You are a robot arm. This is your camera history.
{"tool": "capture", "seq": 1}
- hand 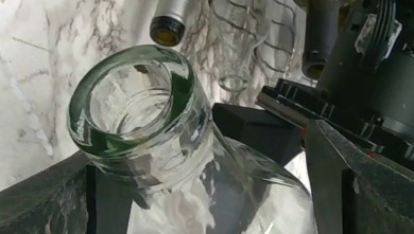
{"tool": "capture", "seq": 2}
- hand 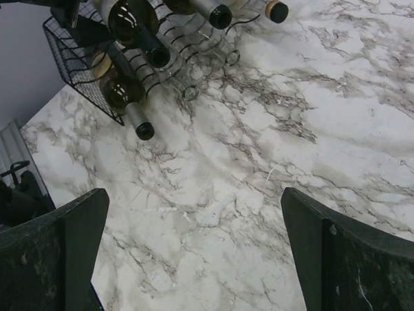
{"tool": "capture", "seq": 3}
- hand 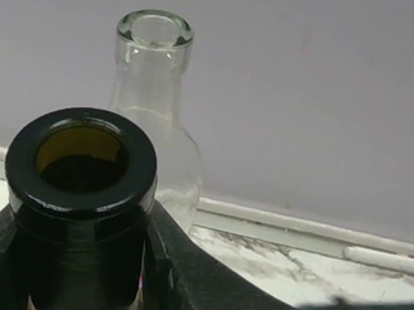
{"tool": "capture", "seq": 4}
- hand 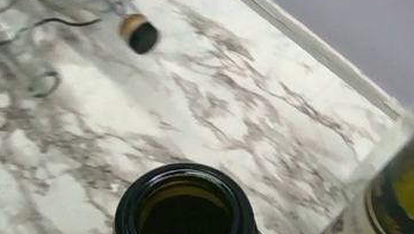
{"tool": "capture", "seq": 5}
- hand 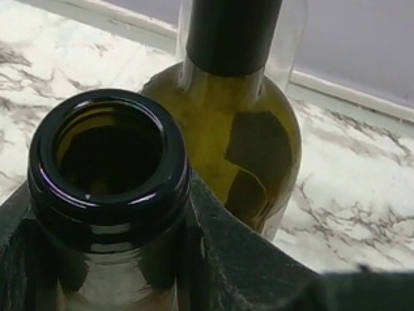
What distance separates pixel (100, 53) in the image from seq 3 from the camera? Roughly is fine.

The depth is 42 cm.

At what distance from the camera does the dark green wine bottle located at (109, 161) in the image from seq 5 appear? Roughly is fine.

I'd say 12 cm.

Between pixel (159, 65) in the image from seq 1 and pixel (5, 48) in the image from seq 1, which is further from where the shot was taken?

That's pixel (5, 48) in the image from seq 1.

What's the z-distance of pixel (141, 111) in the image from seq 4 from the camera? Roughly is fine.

I'd say 49 cm.

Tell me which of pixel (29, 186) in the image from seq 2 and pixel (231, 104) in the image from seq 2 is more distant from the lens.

Farther: pixel (29, 186) in the image from seq 2

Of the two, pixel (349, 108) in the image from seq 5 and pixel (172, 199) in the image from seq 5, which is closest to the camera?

I'd say pixel (172, 199) in the image from seq 5.

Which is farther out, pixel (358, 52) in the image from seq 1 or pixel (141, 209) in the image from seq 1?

Probably pixel (358, 52) in the image from seq 1.

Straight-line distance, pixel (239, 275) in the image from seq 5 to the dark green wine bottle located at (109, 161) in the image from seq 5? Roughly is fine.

roughly 5 cm

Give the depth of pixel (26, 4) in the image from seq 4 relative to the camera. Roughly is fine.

Pixel (26, 4) in the image from seq 4 sits about 53 cm away.

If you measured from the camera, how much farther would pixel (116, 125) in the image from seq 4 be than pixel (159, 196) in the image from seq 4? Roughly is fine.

Pixel (116, 125) in the image from seq 4 sits 36 cm further back.

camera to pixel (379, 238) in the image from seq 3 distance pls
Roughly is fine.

Depth: 51 cm.

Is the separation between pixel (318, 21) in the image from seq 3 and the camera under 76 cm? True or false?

true

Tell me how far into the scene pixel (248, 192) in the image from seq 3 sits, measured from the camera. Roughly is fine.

It's roughly 50 cm from the lens.

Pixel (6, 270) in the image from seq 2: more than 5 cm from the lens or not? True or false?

true

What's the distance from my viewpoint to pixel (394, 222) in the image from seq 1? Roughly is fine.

Approximately 7 cm.

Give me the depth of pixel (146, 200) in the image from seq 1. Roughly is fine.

Looks like 12 cm.

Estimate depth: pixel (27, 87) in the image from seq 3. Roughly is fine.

45 cm or so.

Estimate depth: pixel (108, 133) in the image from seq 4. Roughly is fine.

Its depth is about 46 cm.

